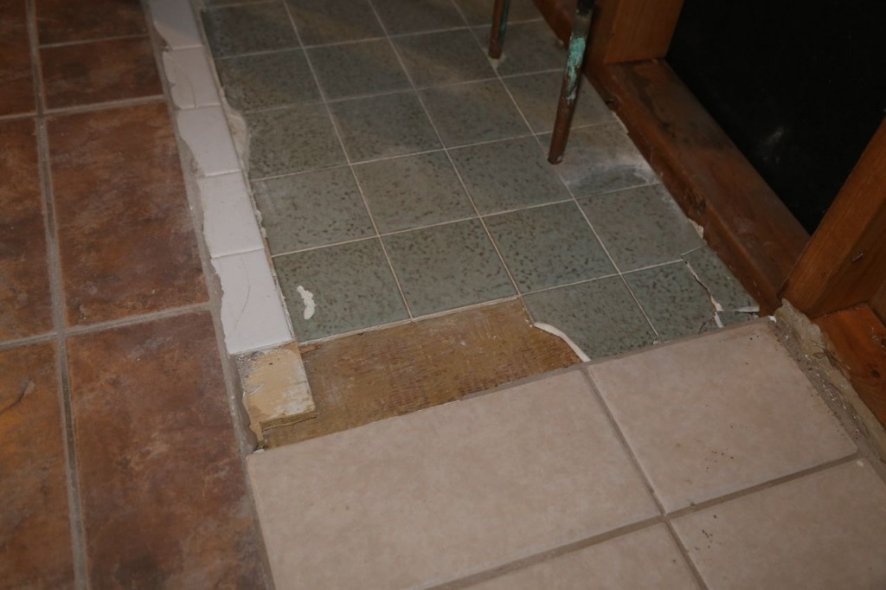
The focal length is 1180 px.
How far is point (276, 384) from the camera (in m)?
0.959
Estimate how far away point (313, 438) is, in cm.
93.2
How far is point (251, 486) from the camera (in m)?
0.903
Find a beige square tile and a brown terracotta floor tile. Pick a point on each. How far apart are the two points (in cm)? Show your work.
Beige square tile: at (446, 491), depth ≈ 90.6 cm
Brown terracotta floor tile: at (161, 459), depth ≈ 91.0 cm
Gap in the image plane ≈ 22.0 cm
Depth gap = 91.0 - 90.6 = 0.4 cm
Distance = sqrt(gap in the image plane^2 + depth gap^2) = sqrt(22.0^2 + 0.4^2) = 22.0 cm
